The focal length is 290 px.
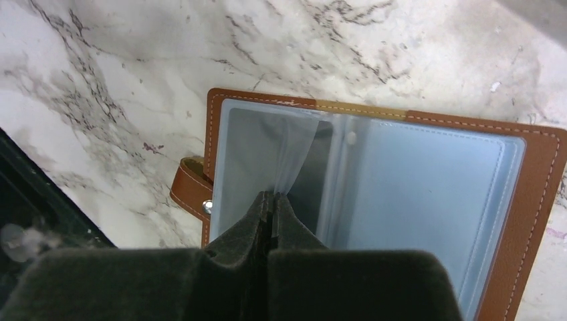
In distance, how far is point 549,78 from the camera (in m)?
0.12

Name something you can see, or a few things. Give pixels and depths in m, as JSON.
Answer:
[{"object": "greyish card", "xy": [251, 157], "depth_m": 0.154}]

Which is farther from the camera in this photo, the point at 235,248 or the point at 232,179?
the point at 232,179

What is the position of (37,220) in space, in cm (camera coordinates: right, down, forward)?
(-17.7, 4.1, 20.4)

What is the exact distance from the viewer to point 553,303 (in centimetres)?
13.5

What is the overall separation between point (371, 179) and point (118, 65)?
15.9 centimetres

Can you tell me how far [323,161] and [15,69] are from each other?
214mm

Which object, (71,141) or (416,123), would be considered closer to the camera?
(416,123)

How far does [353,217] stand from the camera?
0.15 metres

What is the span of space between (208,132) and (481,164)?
0.443 ft

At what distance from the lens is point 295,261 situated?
33mm

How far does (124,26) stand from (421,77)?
0.537 ft

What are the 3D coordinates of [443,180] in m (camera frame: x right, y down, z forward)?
(0.072, 0.009, 0.131)

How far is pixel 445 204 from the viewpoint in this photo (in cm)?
13.3

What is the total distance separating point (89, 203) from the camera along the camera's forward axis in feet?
0.64

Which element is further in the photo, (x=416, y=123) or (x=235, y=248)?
(x=416, y=123)

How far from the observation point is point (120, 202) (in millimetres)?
189

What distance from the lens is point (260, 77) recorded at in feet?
0.50
